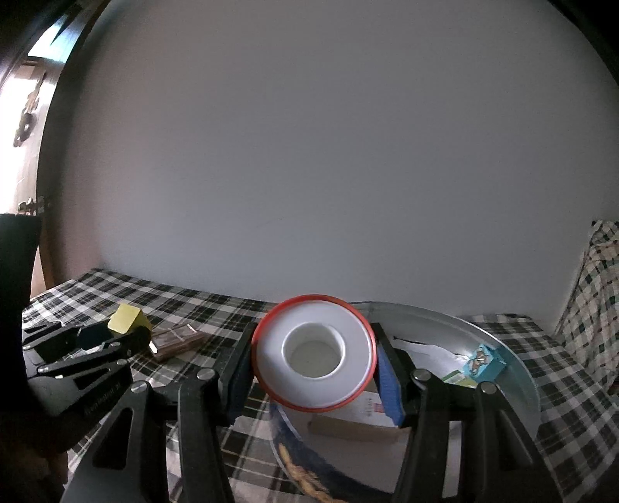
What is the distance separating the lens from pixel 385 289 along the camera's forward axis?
1.345 ft

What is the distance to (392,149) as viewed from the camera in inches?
13.33

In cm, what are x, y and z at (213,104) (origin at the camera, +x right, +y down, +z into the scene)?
(-18.5, -30.4, 34.4)

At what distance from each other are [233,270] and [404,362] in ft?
1.297

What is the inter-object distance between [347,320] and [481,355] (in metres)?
0.215

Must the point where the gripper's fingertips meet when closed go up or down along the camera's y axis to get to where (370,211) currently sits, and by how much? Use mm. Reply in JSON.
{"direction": "up", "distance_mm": 126}

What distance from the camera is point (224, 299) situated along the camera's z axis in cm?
42.4

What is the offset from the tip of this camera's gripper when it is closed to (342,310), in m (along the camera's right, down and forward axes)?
(0.013, -0.016, -0.023)

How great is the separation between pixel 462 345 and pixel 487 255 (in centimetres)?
21.6

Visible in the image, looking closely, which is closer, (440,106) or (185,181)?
(440,106)

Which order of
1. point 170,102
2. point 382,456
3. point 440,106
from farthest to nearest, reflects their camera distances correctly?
point 170,102 > point 440,106 > point 382,456

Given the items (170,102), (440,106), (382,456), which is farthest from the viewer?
(170,102)

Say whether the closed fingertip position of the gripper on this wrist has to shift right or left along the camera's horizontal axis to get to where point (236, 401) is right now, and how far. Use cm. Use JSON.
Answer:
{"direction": "left", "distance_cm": 2.8}

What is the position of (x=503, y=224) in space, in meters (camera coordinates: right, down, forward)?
(0.373, -0.079, 0.348)

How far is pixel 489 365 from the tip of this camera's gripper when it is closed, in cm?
21.0

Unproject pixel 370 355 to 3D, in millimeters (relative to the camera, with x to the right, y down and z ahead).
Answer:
(24, 37, 91)

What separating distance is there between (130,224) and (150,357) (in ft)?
1.191

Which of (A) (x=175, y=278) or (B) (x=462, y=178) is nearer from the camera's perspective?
(B) (x=462, y=178)

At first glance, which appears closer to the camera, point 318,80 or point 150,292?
point 318,80

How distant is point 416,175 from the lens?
34.7 cm

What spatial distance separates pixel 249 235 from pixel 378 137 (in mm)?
277

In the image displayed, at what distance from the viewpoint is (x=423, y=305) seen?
0.412 meters

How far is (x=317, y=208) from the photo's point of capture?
0.383 meters

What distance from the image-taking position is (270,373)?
3.47 inches

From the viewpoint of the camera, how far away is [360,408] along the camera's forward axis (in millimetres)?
174

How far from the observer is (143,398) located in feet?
0.178

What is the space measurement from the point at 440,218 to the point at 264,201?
30.3 cm
